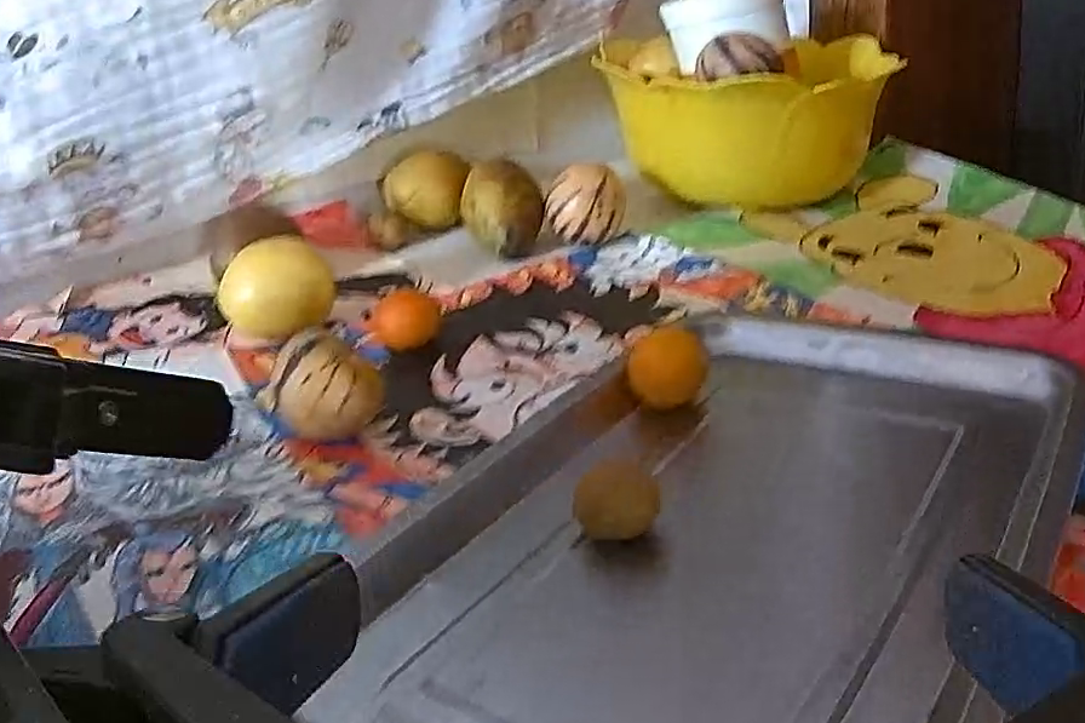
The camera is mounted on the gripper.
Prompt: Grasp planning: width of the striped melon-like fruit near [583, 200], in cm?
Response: 4.8cm.

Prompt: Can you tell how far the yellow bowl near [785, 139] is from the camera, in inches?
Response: 21.4in.

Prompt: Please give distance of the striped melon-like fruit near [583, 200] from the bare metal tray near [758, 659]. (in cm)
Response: 34.3cm.

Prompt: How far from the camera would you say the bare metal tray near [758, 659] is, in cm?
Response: 24.7cm.

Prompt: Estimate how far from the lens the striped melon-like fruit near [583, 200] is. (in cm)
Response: 53.4cm.

